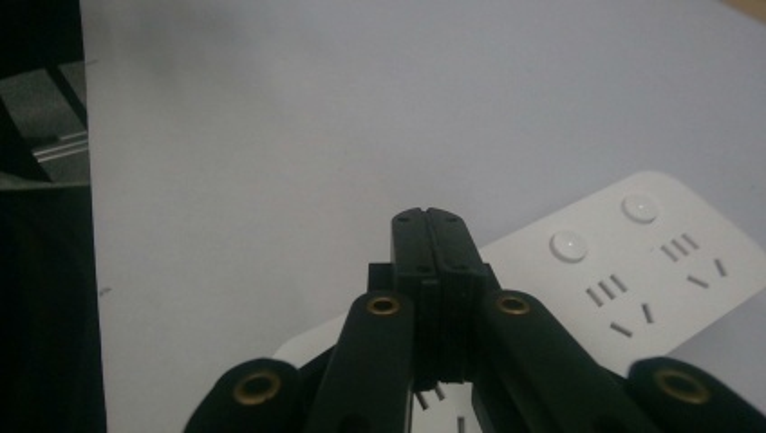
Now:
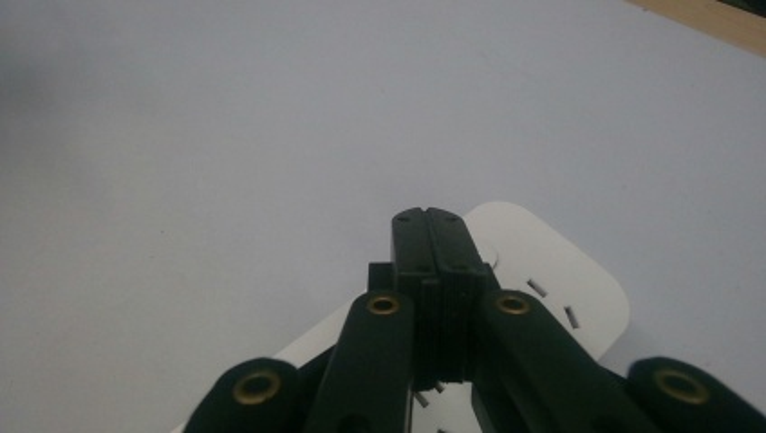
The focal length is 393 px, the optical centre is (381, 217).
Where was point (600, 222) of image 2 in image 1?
[727, 212]
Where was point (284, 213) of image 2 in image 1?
[447, 156]
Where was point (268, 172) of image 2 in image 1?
[431, 121]
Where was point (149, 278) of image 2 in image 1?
[337, 186]
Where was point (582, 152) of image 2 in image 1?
[713, 152]
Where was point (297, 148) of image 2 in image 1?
[455, 107]
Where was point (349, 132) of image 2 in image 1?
[500, 101]
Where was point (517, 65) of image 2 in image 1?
[653, 69]
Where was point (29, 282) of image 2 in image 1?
[242, 172]
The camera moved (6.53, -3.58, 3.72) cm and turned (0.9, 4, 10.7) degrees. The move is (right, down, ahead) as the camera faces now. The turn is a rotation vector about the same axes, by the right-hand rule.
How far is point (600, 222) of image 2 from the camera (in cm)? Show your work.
In image 1: (727, 212)
Lens distortion: small
Without the rotation = (727, 212) rotated by (-0.9, -4, -10.7) degrees = (675, 160)
Shift in x = 675 - 600 = 75 px
Pixels from centre = 675 - 381 = 294 px
Depth = (focal length * move right - pixels from centre * move ahead) / shift = (393 * 6.53 - 294 * 3.72) / 75 = (2566.29 - 1093.68) / 75 = 1472.61 / 75 = 19.6 cm
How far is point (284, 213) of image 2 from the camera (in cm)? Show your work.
In image 1: (447, 156)
Lens distortion: small
Without the rotation = (447, 156) rotated by (-0.9, -4, -10.7) degrees = (407, 154)
Shift in x = 407 - 284 = 123 px
Pixels from centre = 407 - 381 = 26 px
Depth = (focal length * move right - pixels from centre * move ahead) / shift = (393 * 6.53 - 26 * 3.72) / 123 = (2566.29 - 96.72) / 123 = 2469.57 / 123 = 20.1 cm
